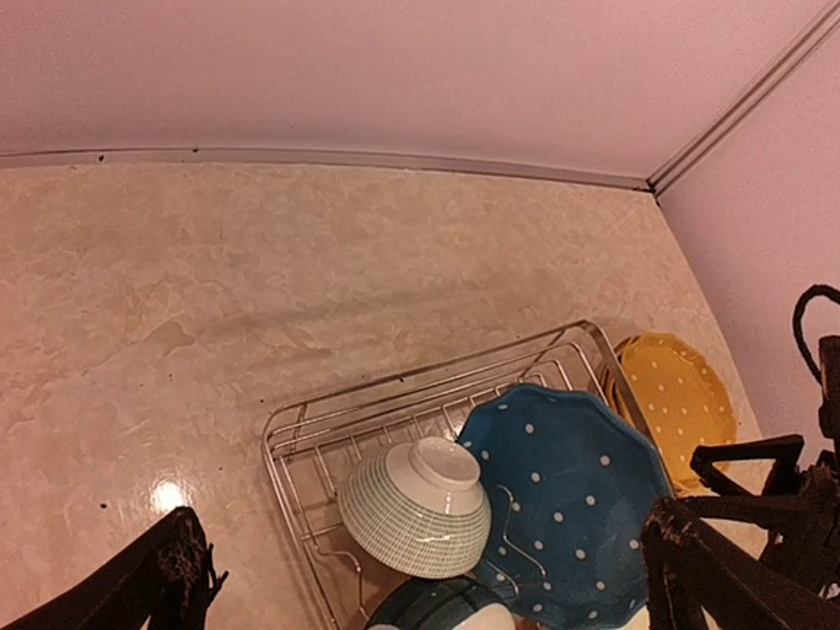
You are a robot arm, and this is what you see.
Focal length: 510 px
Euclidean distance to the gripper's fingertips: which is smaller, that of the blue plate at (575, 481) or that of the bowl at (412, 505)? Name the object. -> The bowl
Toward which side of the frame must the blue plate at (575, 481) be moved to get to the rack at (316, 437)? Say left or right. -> Left
